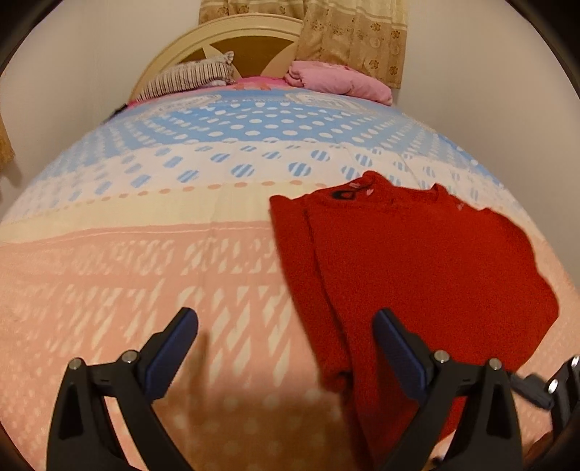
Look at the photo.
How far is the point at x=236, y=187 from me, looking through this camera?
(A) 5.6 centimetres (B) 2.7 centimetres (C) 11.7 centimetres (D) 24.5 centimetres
D
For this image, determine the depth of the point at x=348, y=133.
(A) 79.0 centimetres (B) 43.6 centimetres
B
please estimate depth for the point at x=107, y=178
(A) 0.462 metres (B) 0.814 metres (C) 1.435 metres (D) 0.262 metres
D
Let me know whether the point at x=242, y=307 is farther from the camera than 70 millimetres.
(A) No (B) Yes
B
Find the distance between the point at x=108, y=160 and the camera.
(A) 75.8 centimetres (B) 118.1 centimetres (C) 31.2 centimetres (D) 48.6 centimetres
C
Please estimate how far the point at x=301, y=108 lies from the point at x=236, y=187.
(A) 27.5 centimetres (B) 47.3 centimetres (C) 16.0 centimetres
B
